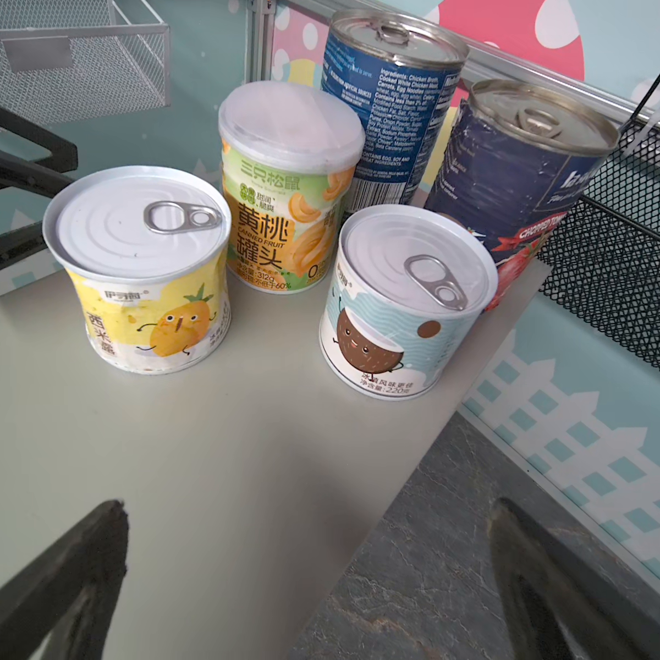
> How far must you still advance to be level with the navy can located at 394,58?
16.9 cm.
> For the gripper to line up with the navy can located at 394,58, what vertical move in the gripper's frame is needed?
11.3 cm up.
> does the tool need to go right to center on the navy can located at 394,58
Yes.
